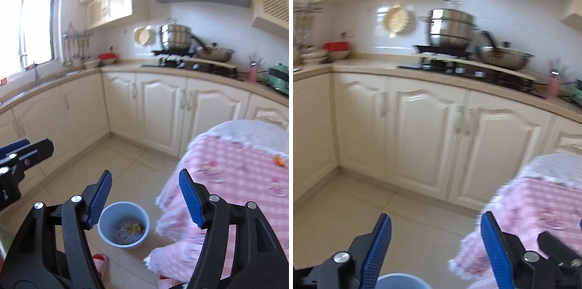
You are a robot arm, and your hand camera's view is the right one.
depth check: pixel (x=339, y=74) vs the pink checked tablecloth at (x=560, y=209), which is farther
pixel (x=339, y=74)
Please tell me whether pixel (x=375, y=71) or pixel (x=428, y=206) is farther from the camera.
pixel (x=428, y=206)
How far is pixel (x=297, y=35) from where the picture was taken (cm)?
117.8
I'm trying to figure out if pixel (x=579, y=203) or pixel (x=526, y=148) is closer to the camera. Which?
pixel (x=579, y=203)
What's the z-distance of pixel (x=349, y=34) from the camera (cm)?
154.1
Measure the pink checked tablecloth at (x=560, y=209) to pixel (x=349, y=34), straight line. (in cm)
195.0
